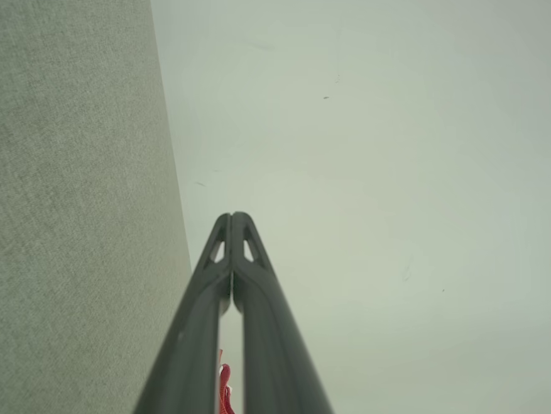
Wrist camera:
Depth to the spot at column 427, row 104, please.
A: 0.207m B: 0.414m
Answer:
B
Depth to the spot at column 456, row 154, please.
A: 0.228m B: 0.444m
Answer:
B
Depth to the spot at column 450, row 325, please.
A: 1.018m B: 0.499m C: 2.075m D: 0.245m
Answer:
B
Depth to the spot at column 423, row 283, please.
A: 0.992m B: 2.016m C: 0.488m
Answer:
C
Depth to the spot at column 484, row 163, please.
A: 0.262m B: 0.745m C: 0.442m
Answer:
C
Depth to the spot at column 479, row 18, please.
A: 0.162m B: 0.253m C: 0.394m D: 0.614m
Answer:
C
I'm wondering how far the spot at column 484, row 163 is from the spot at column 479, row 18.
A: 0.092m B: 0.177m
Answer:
B
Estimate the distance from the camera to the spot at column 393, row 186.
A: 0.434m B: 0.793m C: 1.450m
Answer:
A
